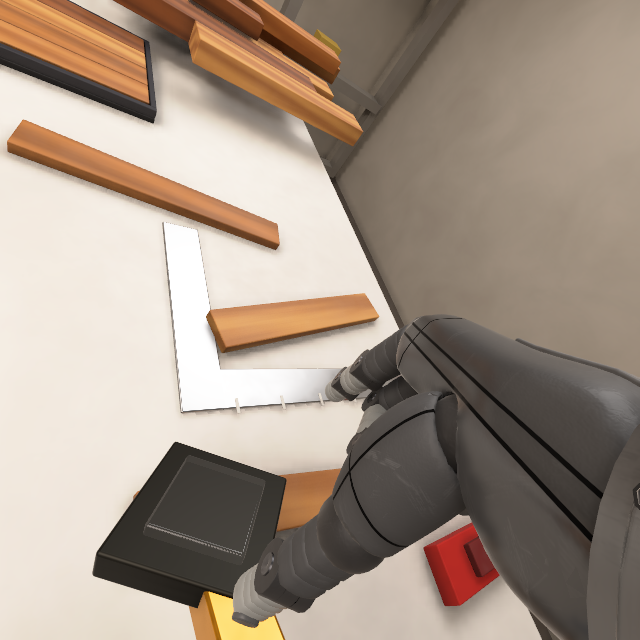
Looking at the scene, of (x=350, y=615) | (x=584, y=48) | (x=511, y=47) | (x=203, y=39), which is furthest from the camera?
(x=511, y=47)

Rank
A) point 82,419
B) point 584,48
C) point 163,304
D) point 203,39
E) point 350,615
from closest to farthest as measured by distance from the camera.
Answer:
1. point 82,419
2. point 350,615
3. point 163,304
4. point 203,39
5. point 584,48

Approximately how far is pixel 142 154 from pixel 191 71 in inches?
15.80

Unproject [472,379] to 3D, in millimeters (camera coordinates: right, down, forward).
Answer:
(31, 12, 72)

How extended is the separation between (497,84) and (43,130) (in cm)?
211.3

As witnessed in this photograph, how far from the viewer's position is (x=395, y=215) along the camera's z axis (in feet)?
7.538

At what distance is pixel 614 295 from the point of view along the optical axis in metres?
1.369

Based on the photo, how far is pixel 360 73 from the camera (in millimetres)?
2462

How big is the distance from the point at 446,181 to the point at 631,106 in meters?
0.809

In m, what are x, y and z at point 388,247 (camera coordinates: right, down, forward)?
(0.455, -0.481, 2.323)

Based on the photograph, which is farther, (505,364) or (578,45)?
(578,45)

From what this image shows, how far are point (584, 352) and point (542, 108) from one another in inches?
44.86

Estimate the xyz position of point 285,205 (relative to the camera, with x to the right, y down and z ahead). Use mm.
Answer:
(-69, -231, 705)

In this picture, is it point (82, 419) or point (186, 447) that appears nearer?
point (186, 447)

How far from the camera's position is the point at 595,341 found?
140.5 cm

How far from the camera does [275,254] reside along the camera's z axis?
0.597 metres

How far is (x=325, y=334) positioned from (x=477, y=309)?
148.8 cm

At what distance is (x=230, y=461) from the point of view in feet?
0.814

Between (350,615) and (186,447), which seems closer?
(186,447)

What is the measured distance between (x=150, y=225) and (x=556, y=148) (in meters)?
1.814

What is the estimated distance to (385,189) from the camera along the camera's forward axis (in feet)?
7.834

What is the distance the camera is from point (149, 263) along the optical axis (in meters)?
0.442

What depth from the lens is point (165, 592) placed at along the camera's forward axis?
17.4 centimetres
